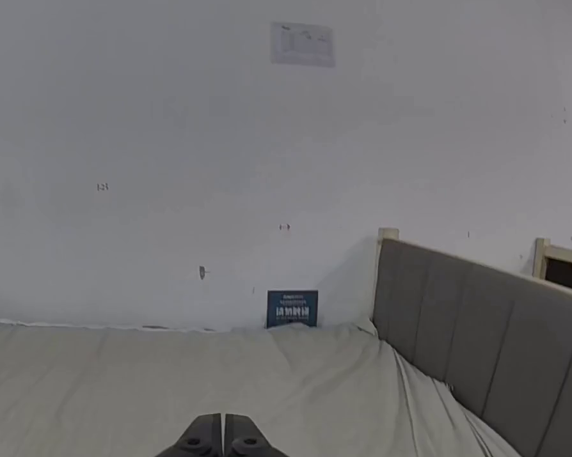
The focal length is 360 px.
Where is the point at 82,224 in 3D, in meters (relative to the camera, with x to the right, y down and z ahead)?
(-0.681, -0.023, 1.092)

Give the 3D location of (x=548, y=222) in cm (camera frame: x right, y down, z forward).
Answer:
(122.4, -5.6, 142.6)

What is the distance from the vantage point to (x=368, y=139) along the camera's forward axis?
1.246m

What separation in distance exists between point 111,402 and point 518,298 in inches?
31.25

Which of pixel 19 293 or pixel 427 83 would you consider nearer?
pixel 19 293

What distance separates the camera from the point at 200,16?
1110mm

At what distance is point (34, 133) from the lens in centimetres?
103.6

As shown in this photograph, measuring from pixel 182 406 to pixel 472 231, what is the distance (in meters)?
1.235

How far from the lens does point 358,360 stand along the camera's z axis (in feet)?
2.884

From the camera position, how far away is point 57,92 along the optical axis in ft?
3.411

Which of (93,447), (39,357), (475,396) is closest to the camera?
(93,447)

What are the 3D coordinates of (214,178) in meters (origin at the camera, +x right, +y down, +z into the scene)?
(-0.230, -0.165, 1.165)

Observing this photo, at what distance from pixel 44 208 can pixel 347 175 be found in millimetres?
1057

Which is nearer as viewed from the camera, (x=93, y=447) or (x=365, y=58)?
(x=93, y=447)

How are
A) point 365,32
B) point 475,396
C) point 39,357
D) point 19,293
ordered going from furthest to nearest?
point 365,32, point 19,293, point 39,357, point 475,396

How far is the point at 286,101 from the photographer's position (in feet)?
3.897

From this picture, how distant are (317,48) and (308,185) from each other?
49.3 cm

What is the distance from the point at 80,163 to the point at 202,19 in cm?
65.2

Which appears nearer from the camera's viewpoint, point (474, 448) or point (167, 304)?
point (474, 448)

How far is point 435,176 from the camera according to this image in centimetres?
130.3

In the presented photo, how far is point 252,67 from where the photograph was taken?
1158 mm

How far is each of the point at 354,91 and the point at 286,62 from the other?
0.257 metres

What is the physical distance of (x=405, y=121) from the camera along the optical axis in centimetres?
126.6
